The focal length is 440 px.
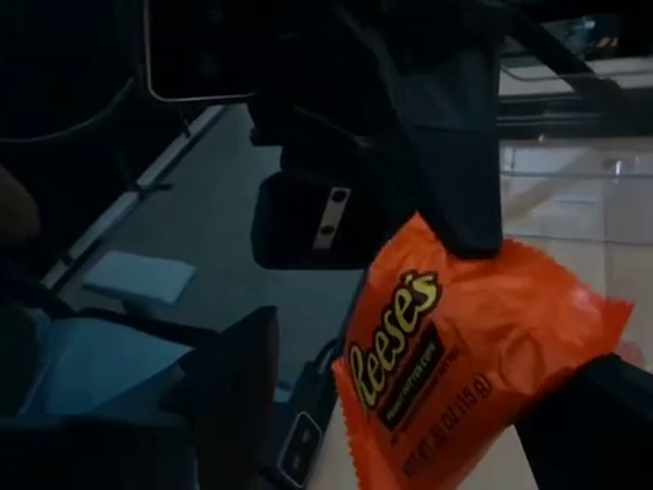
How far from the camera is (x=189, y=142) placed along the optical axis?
275.6cm

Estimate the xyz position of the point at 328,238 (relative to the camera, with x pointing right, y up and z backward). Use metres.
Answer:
(0.001, 0.003, -0.201)

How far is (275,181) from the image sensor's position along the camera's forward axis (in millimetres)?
183

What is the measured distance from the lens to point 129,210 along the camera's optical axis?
2406 mm

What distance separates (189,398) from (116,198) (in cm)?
267.1

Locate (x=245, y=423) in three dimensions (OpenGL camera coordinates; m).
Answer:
(-0.015, -0.032, -0.080)

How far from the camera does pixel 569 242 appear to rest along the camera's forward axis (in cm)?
41.1

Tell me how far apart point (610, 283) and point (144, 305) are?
0.72 metres

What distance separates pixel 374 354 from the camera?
0.330ft

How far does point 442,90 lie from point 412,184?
0.108ft

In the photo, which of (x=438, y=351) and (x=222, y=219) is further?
(x=222, y=219)

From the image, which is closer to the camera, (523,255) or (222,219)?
(523,255)

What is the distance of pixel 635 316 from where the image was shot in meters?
0.34

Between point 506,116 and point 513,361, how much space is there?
0.54 m

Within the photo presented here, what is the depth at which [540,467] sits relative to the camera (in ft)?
0.27

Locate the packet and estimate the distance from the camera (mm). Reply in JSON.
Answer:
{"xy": [467, 355], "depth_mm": 80}

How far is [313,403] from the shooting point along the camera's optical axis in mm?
343

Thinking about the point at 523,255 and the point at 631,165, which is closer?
the point at 523,255
